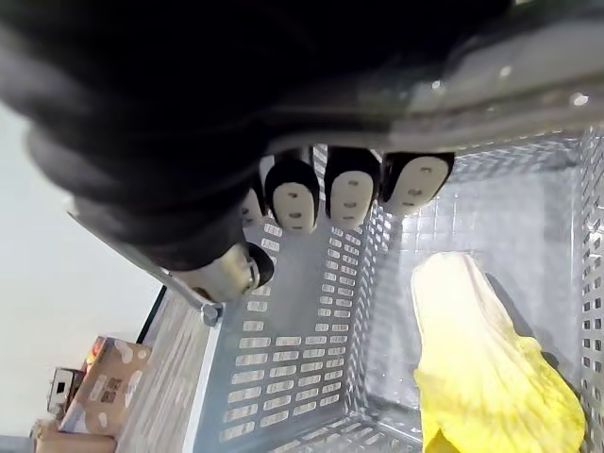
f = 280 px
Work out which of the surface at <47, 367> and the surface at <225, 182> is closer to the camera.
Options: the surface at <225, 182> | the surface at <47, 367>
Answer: the surface at <225, 182>
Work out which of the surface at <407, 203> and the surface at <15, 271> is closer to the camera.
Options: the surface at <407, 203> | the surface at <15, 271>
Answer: the surface at <407, 203>
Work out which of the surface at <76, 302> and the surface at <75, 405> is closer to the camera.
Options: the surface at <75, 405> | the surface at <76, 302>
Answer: the surface at <75, 405>
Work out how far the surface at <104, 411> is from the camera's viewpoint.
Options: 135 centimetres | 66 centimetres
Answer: 135 centimetres
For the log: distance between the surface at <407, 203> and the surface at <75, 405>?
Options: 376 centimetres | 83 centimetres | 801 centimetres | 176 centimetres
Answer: 176 centimetres
